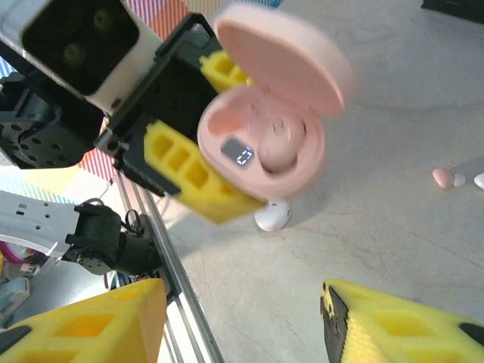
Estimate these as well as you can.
End to end, the pink earbud at x=281, y=139 spans about 2 centimeters.
As the crow flies, the pink case at x=305, y=79 to the lid at x=286, y=54 is 1 centimeter.
The pink earbud at x=281, y=139 is at a depth of 11 centimeters.
